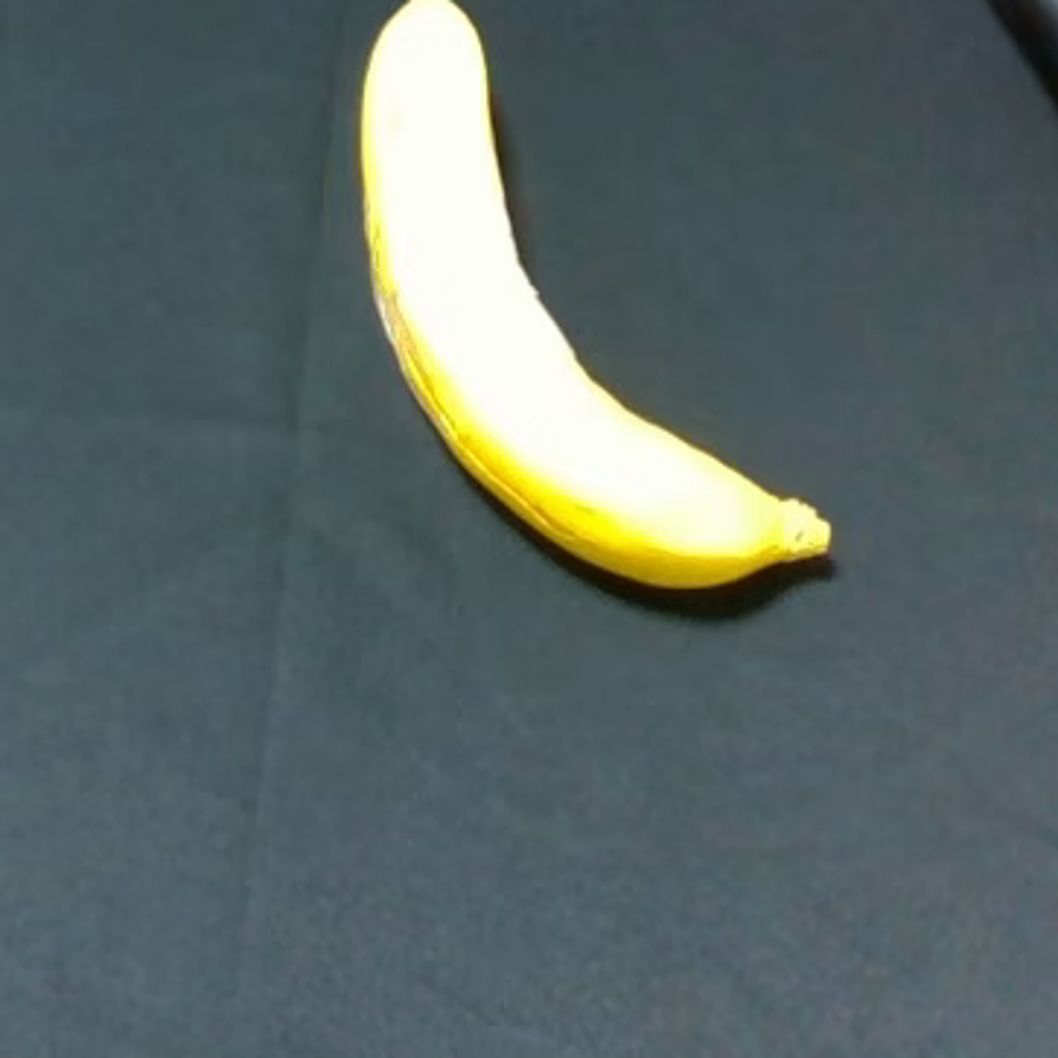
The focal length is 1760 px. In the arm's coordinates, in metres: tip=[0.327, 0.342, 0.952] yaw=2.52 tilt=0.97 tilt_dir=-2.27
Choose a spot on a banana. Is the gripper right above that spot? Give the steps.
Banana: at (508, 351)
Spot straight below the gripper: below the picture
Error right in the picture ≈ 0.067 m
Error up in the picture ≈ 0.188 m
Picture right, in the arm's axes = (cos(yaw), sin(yaw)) = (cos(2.52), sin(2.52)) = (-0.813, 0.582)
Picture up, in the arm's axes = (-sin(yaw), cos(yaw)) = (-0.582, -0.813)
Move = error right · picture right + error up · picture up = 0.067 · (-0.813, 0.582) + 0.188 · (-0.582, -0.813) = (-0.164, -0.114) m
Target = tip + move = (0.327, 0.342) + (-0.164, -0.114) = (0.163, 0.228) m
Distance to move = √((-0.164)² + (-0.114)²) = 0.200 m
Lined up (within 0.02 m)? 0.200 ≥ 0.02, so no
